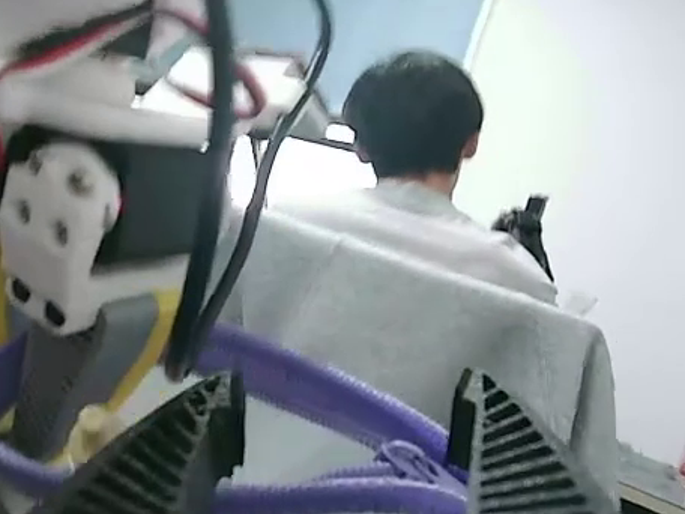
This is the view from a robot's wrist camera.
* **pixel <53, 102> observed depth:** 4.3 inches
* **depth of pixel <155, 3>:** 4.7 inches
* **pixel <592, 71> camera depth:** 79.6 inches
* **distance from camera to pixel <503, 179>:** 81.5 inches
* **pixel <669, 66> ↔ pixel <503, 179> distance:** 20.4 inches
